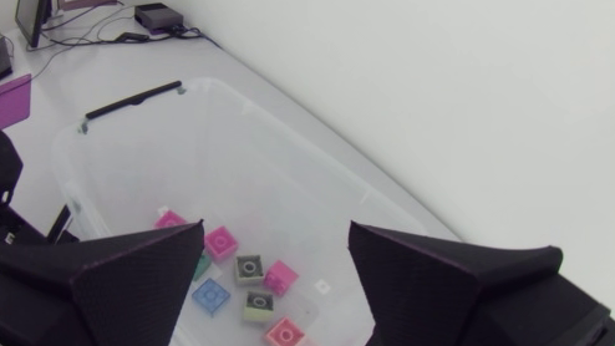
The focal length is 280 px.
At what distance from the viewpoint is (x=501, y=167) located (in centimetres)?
38.3

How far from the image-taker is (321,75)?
22.28 inches

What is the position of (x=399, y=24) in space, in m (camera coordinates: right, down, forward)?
(0.159, -0.245, 0.411)

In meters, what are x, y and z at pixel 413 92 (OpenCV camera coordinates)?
(0.184, -0.134, 0.447)

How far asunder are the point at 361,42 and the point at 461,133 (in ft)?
0.784

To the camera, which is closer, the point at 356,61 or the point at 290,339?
the point at 290,339

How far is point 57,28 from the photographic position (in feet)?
2.191

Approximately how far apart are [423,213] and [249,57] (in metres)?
0.566

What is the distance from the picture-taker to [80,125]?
192mm

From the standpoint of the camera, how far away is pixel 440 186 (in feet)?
1.567

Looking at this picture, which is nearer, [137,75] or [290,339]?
[290,339]

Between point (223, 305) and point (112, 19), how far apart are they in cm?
112.2

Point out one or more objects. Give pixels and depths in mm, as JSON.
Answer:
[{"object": "container", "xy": [117, 171], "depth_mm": 255}]

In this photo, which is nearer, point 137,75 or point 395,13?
point 395,13

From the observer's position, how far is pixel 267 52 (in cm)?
64.6

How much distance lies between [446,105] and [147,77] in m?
0.627

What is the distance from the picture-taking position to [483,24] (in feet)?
1.039

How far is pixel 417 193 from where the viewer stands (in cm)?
51.5
